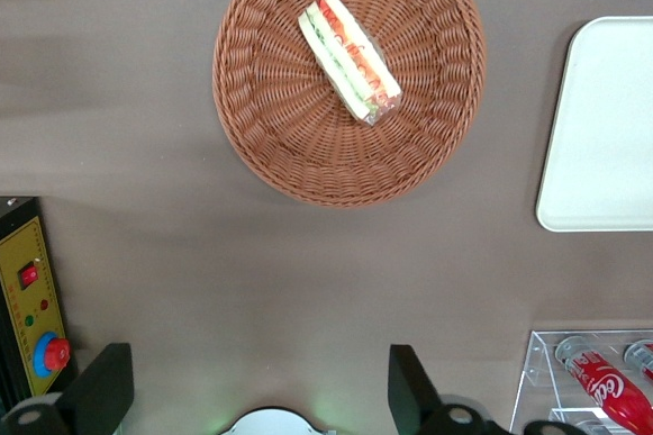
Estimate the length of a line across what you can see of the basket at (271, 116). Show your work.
True span ≈ 29.2 cm
Edge pixels: (212, 71), (484, 71)
Span in the image = 484 − 212 = 272 px
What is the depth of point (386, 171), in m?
0.534
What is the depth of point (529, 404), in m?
0.706
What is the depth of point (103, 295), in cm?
62.9
